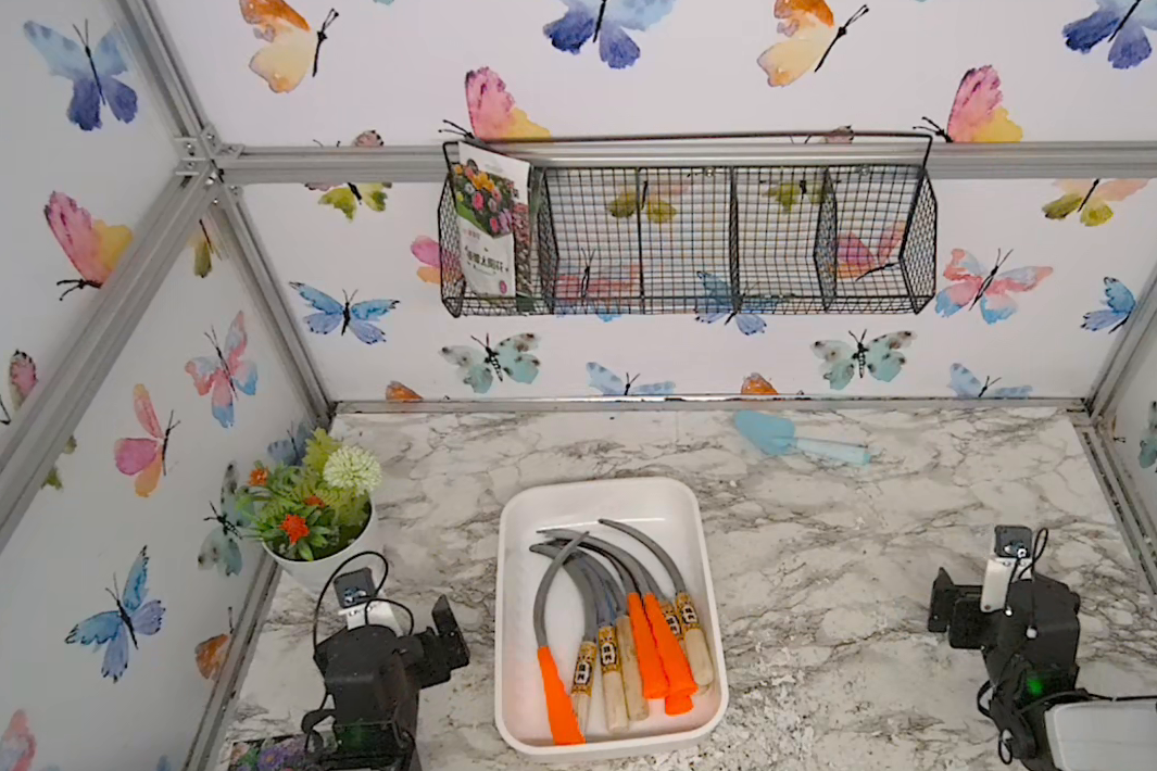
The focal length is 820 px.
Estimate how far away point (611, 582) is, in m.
1.027
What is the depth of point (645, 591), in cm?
100.9
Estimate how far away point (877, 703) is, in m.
0.935
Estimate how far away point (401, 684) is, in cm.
71.6
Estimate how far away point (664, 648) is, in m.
0.942
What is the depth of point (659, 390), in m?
1.275
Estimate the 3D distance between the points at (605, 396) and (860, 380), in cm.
39.6
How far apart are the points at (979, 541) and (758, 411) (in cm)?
36.3
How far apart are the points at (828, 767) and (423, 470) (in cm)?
67.3
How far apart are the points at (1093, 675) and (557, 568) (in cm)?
66.1
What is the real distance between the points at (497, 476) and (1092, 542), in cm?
81.0
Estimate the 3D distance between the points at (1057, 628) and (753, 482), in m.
0.506
